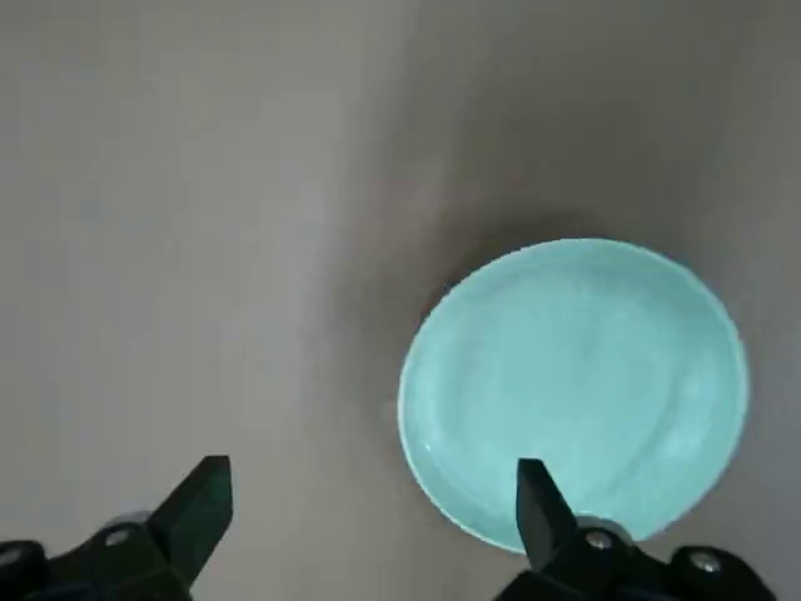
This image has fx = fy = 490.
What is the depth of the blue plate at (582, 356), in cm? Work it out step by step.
True span ≈ 20.0 cm
Edge pixels: (398, 410), (746, 374)
Span in the image = sqrt((746 - 398)^2 + (410 - 374)^2) = 350 px
Depth = focal length * true span / span in the image = 490 * 20.0 / 350 = 28.0 cm
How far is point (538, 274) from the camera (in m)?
0.29
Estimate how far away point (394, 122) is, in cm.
28.0
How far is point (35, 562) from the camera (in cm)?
9.3
